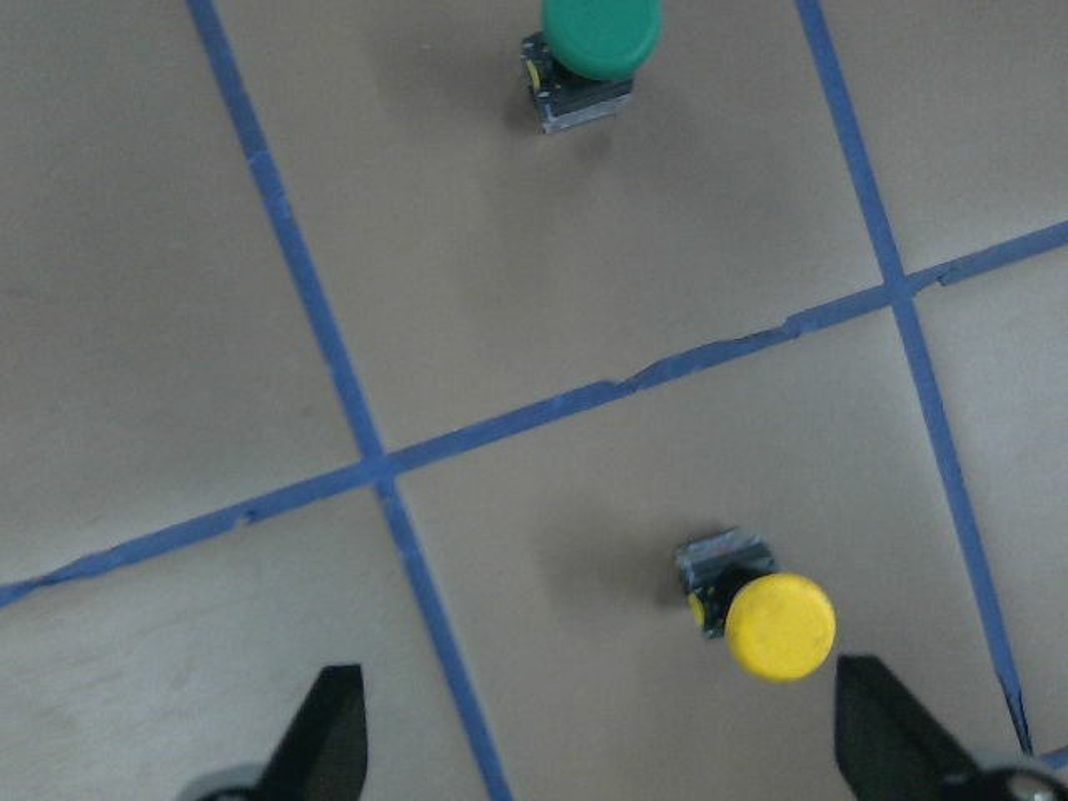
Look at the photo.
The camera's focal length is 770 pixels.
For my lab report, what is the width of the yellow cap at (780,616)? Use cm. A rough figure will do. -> 4
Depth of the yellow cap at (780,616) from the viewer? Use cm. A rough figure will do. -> 26
